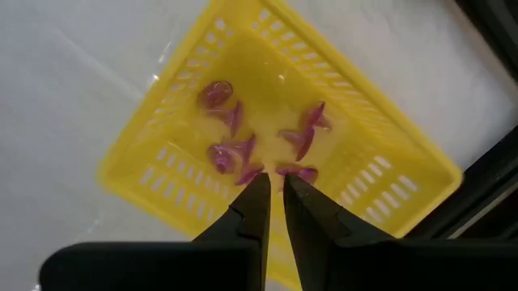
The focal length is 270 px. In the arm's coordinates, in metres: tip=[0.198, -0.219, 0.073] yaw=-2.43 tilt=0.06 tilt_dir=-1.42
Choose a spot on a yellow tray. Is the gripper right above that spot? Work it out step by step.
Yellow tray: at (252, 47)
Where the gripper would land: (268, 140)
Error right in the picture ~ -0.011 m
Error up in the picture ~ 0.059 m
Picture right, in the arm's axes = (cos(yaw), sin(yaw)) = (cos(-2.43), sin(-2.43)) = (-0.757, -0.653)
Picture up, in the arm's axes = (-sin(yaw), cos(yaw)) = (0.653, -0.757)
Move = error right * picture right + error up * picture up = -0.011 * (-0.757, -0.653) + 0.059 * (0.653, -0.757) = (0.047, -0.037) m
Goal = tip + move = (0.198, -0.219) + (0.047, -0.037) = (0.245, -0.256) m
Distance to move = sqrt(0.047**2 + (-0.037)**2) = 0.060 m
Lined up (within 0.02 m)? 0.060 >= 0.02, so no
